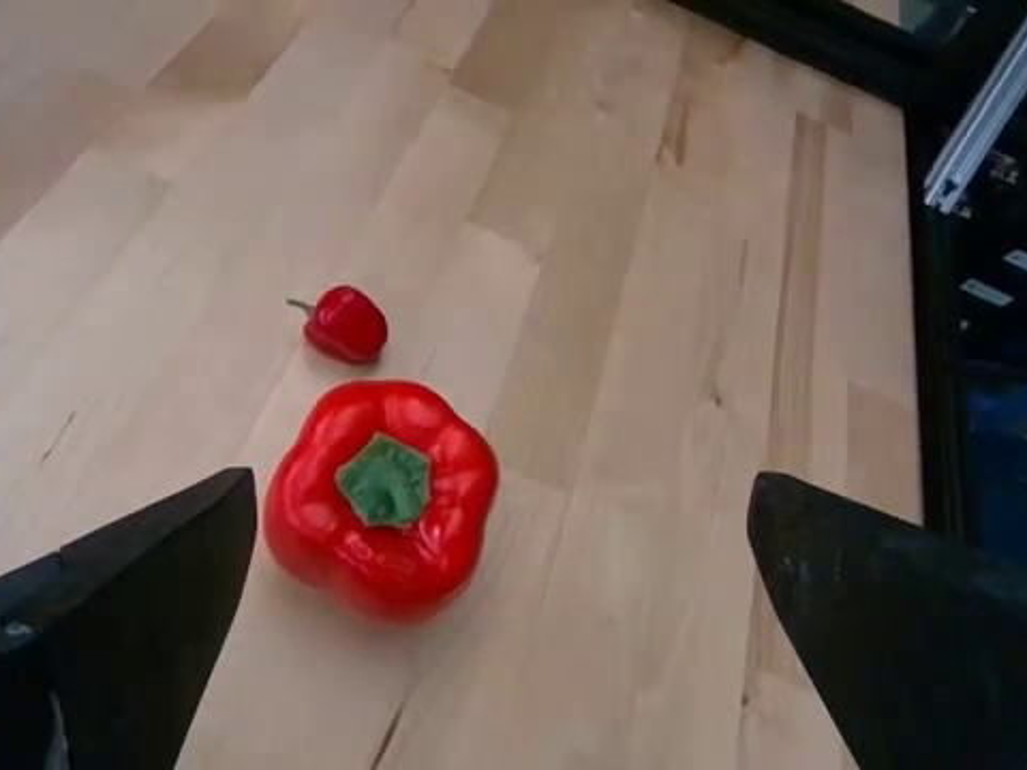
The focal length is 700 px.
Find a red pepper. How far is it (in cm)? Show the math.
Location: (388, 473)
Edge pixels: (337, 593), (440, 396)
Span in the image = √((440 - 337)² + (593 - 396)²) = 222 px
Real span ≈ 7.1 cm
Distance from the camera = focal length · real span / span in the image = 700 · 7.1 / 222 = 22.4 cm
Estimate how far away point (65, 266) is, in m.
0.308
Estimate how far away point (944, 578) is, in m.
0.071
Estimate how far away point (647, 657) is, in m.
0.286
